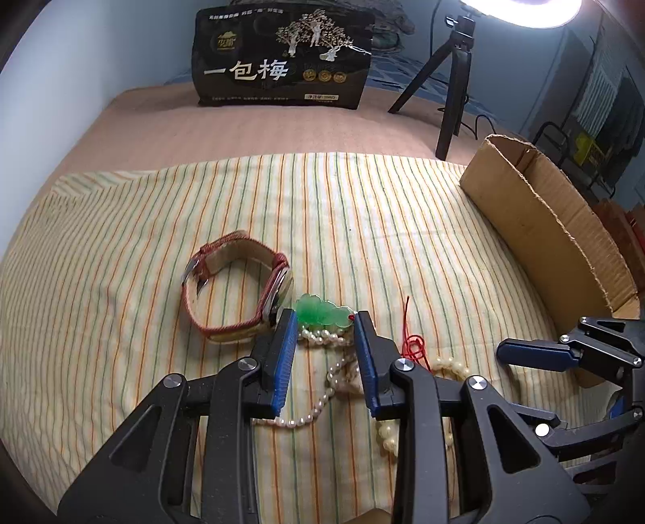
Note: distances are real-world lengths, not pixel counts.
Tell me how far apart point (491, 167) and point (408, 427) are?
0.215 meters

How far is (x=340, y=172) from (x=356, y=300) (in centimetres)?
11.8

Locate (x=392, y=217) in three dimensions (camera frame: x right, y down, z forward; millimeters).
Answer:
(52, -28, 182)

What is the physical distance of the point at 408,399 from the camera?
0.210ft

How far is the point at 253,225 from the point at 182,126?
20.0 centimetres

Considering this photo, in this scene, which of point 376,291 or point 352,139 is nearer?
point 376,291

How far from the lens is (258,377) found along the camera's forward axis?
7.6 centimetres

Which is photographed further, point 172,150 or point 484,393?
point 172,150

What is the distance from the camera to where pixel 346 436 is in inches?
3.82

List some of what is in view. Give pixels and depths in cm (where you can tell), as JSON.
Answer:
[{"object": "pearl necklace", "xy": [323, 337]}, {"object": "reddish-brown strap", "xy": [238, 282], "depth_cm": 13.6}, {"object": "red knotted cord", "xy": [413, 345]}, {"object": "tripod", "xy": [452, 81], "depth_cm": 22.1}, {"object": "green jade pendant", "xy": [321, 313], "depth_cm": 12.9}, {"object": "striped cloth", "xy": [363, 210], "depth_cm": 18.3}]

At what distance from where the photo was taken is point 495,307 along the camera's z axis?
0.146m

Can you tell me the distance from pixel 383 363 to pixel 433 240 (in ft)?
0.404

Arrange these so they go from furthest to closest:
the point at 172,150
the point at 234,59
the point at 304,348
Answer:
the point at 234,59 → the point at 172,150 → the point at 304,348

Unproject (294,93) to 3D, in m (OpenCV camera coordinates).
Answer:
(-0.038, -0.216, 0.282)

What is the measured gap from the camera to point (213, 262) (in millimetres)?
130

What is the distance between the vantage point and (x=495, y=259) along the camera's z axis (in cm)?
17.4

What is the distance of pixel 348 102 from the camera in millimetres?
305

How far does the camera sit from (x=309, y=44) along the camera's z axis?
23.3cm
